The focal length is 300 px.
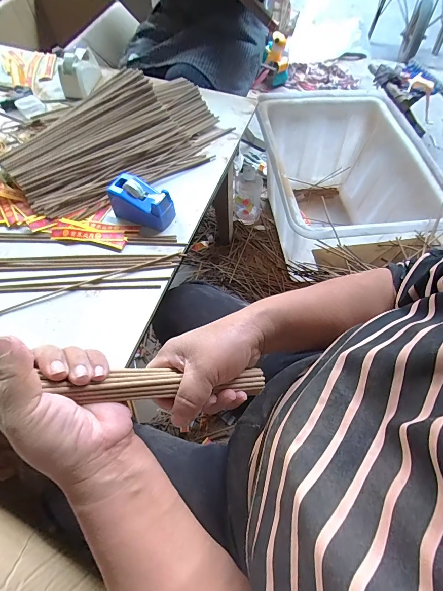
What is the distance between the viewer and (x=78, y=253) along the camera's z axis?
48.9 centimetres

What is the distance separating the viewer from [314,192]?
114.0 centimetres

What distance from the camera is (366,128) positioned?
0.945 metres

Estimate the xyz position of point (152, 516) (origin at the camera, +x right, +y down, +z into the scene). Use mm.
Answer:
(-48, 155, 206)

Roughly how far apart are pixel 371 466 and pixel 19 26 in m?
1.582

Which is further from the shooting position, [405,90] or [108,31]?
[405,90]

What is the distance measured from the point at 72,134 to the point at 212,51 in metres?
0.492

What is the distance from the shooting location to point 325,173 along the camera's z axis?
1.126 m

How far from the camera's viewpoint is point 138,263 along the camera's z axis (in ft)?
1.594

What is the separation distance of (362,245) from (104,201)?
0.607m

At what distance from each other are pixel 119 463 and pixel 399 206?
1.020 meters

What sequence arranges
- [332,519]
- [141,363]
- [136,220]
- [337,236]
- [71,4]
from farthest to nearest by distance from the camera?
[71,4], [141,363], [337,236], [136,220], [332,519]

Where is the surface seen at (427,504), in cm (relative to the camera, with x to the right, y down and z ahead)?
(9.6, 9.8, 13.3)

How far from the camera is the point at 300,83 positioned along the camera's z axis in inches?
61.59

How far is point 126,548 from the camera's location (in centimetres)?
19.1

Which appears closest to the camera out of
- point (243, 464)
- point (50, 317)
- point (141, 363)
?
point (243, 464)

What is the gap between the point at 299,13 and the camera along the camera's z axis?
5.804 ft

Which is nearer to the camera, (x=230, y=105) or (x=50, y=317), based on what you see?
(x=50, y=317)

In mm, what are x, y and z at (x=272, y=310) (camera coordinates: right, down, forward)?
(47, 15, 273)

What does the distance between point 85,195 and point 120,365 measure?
0.310 metres

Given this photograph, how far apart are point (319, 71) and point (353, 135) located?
82.4cm

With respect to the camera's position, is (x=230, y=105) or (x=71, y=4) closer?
(x=230, y=105)

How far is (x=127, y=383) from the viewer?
0.755 ft
